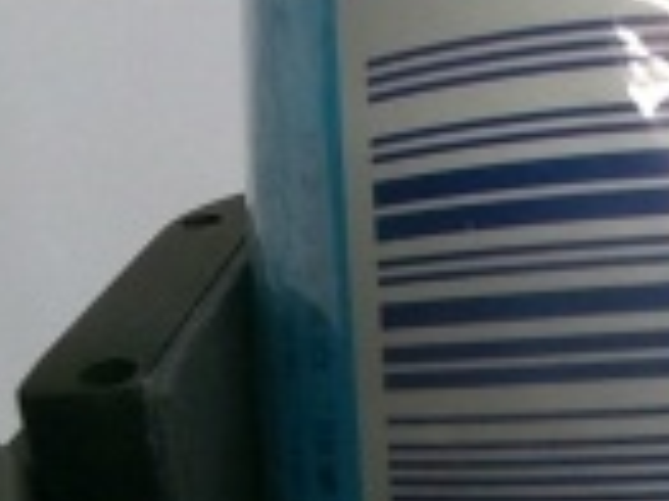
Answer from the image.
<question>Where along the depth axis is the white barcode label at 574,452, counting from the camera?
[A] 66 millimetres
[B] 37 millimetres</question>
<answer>[A]</answer>
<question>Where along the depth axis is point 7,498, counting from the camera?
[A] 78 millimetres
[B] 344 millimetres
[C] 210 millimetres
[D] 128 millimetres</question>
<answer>[A]</answer>
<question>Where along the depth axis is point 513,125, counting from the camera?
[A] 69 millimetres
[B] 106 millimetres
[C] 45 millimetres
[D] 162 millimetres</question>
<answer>[A]</answer>
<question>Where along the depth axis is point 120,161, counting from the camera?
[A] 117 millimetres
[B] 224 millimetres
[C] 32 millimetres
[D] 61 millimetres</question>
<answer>[B]</answer>
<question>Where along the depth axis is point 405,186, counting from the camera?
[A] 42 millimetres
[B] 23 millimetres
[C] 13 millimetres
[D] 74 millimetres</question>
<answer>[D]</answer>
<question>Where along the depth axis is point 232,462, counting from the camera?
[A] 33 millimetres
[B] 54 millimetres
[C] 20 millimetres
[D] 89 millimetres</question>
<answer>[D]</answer>
